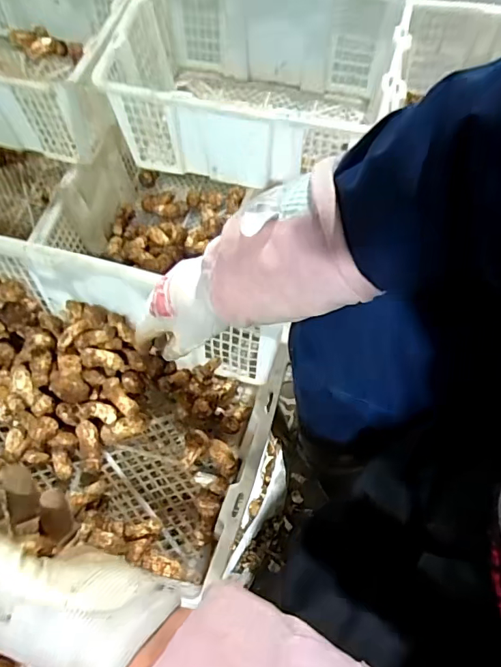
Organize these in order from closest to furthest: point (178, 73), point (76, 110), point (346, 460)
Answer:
point (346, 460) < point (76, 110) < point (178, 73)

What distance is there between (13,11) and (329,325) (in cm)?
113.9

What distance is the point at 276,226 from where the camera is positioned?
15.29 inches

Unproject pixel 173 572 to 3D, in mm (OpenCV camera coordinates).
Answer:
(-99, 308, 505)

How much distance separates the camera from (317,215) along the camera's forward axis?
1.198 ft

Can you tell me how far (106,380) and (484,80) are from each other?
1.641 feet

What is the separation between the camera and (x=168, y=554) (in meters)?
0.54

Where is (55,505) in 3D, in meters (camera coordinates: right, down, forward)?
(-0.125, 0.112, 0.263)

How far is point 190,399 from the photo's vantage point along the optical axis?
625 millimetres

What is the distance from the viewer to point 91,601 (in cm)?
20.3

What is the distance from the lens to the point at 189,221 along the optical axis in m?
1.17

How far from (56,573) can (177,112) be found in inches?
31.48

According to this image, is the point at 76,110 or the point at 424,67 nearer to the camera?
the point at 76,110

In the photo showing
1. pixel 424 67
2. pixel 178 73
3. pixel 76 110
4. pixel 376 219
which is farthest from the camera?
pixel 178 73

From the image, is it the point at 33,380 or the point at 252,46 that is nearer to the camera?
the point at 33,380

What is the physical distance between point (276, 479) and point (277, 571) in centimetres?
17.1

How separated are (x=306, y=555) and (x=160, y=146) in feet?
2.69

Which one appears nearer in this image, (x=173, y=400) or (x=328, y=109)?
(x=173, y=400)

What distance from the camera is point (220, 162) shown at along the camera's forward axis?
94.4cm

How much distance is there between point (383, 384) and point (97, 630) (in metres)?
0.33

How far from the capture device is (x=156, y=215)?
1.18 meters

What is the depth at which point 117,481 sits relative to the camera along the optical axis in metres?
0.59

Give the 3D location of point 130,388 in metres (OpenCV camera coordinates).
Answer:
(-0.169, 0.089, 0.624)
